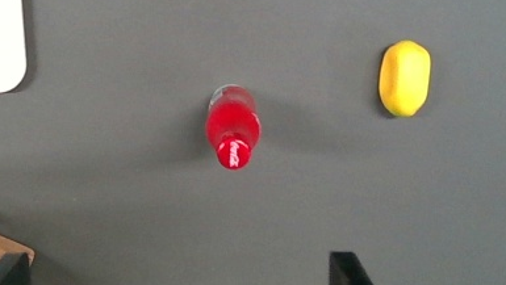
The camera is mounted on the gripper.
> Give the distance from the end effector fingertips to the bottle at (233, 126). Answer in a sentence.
Distance is 30.2 cm.
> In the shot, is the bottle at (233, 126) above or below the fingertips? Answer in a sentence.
The bottle at (233, 126) appears above the fingertips in the shot.
